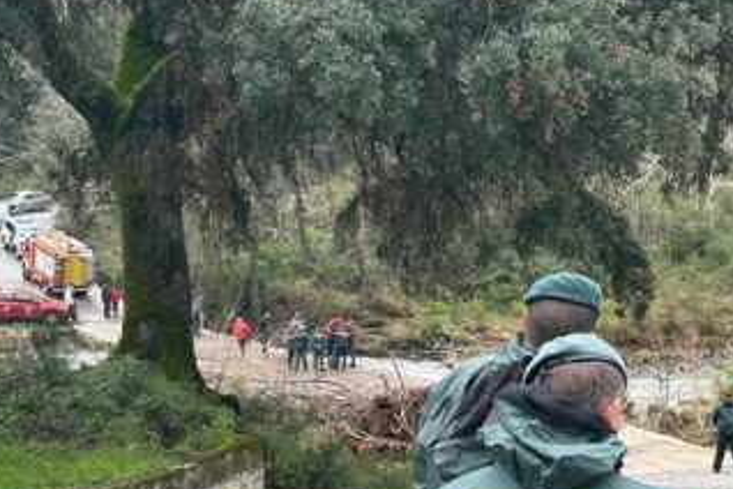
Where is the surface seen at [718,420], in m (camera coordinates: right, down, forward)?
(5.88, 2.94, 22.30)

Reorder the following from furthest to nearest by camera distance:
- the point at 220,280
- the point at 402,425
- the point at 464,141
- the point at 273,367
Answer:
the point at 220,280
the point at 273,367
the point at 402,425
the point at 464,141

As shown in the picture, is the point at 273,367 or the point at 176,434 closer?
the point at 176,434

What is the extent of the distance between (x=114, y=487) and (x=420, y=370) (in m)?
30.5

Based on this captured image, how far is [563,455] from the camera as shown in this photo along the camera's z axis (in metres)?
2.65

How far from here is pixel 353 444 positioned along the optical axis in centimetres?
2321

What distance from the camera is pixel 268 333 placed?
43.4 m

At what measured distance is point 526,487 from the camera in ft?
8.94

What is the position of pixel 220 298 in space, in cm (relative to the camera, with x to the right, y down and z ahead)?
(-488, 185, 4652)

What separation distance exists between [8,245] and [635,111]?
4520cm

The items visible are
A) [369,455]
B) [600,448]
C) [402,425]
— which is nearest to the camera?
[600,448]

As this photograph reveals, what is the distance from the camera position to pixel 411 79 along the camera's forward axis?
10.7 m

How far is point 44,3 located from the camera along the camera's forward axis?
39.5 ft

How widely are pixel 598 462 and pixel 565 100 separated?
7932mm

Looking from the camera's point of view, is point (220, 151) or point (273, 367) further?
point (273, 367)

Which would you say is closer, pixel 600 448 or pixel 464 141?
pixel 600 448

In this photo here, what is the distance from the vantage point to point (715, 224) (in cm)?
5009

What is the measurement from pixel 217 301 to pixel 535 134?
119ft

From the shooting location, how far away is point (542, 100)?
10401 millimetres

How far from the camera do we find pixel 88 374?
1323 centimetres

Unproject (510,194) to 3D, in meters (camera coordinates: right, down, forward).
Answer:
(1.28, -0.44, 12.04)

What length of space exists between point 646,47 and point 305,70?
9.14 feet

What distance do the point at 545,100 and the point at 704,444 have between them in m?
20.9
